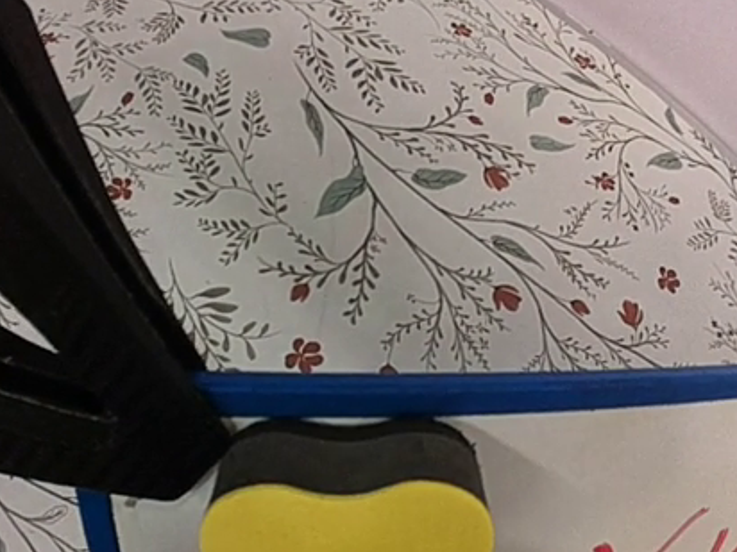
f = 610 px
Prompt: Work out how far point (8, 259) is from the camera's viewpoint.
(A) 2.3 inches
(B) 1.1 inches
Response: A

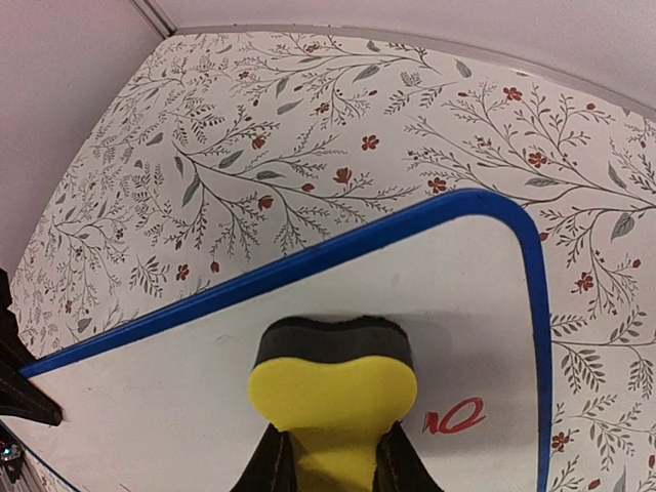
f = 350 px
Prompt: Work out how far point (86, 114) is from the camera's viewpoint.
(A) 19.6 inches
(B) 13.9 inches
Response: A

